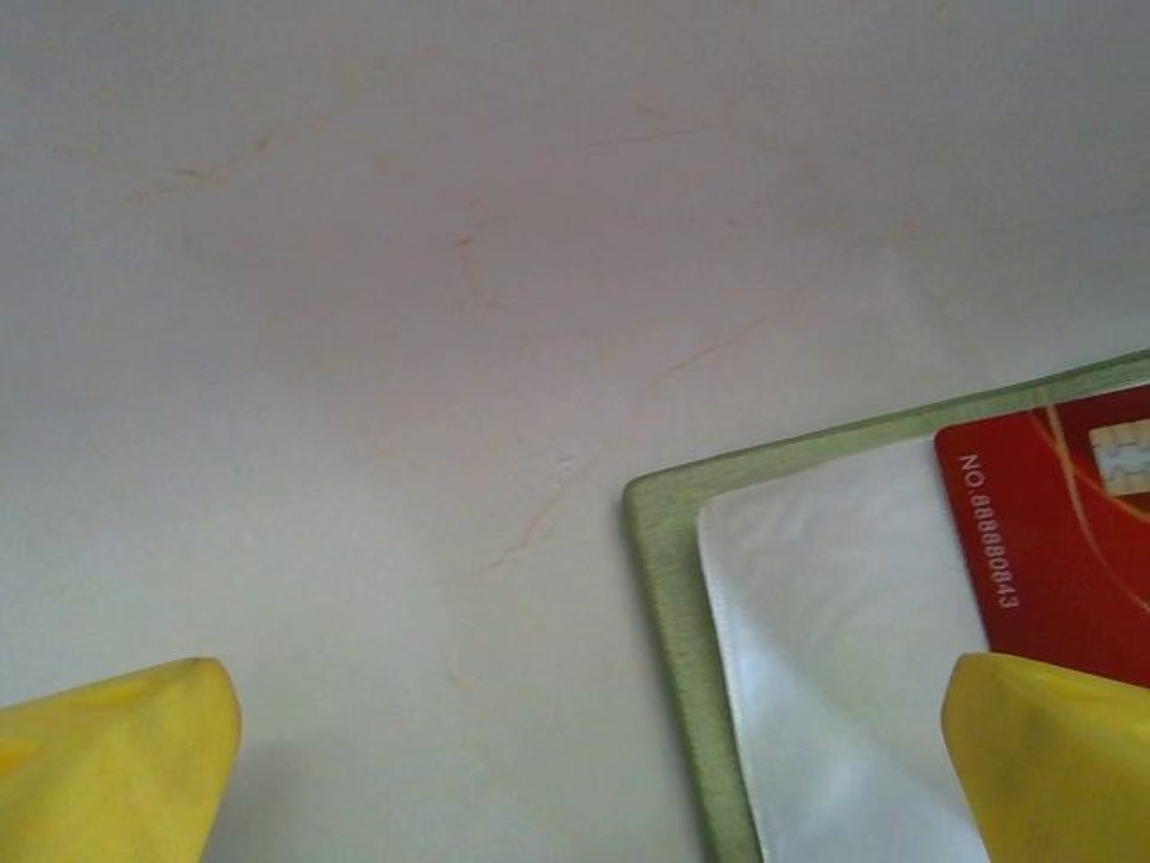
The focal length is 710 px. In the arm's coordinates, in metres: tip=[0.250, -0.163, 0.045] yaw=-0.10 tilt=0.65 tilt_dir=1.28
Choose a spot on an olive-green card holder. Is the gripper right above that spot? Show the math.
Olive-green card holder: pixel (667, 594)
Where the gripper would land: (563, 662)
Offset right in the image ≈ 0.019 m
Offset up in the image ≈ 0.011 m
Image right, in the arm's axes = (cos(yaw), sin(yaw)) = (cos(-0.10), sin(-0.10)) = (0.995, -0.100)
Image up, in the arm's axes = (-sin(yaw), cos(yaw)) = (0.100, 0.995)
Move = offset right * image right + offset up * image up = 0.019 * (0.995, -0.100) + 0.011 * (0.100, 0.995) = (0.020, 0.009) m
New position = tip + move = (0.250, -0.163) + (0.020, 0.009) = (0.270, -0.154) m
Length of the move = sqrt(0.020^2 + 0.009^2) = 0.022 m
Lined up (within 0.02 m)? 0.022 >= 0.02, so no
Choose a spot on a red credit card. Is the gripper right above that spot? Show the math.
Red credit card: pixel (1053, 540)
Where the gripper would land: (563, 662)
Offset right in the image ≈ 0.086 m
Offset up in the image ≈ 0.020 m
Image right, in the arm's axes = (cos(yaw), sin(yaw)) = (cos(-0.10), sin(-0.10)) = (0.995, -0.100)
Image up, in the arm's axes = (-sin(yaw), cos(yaw)) = (0.100, 0.995)
Move = offset right * image right + offset up * image up = 0.086 * (0.995, -0.100) + 0.020 * (0.100, 0.995) = (0.088, 0.011) m
New position = tip + move = (0.250, -0.163) + (0.088, 0.011) = (0.338, -0.152) m
Length of the move = sqrt(0.088^2 + 0.011^2) = 0.089 m
Lined up (within 0.02 m)? 0.089 >= 0.02, so no
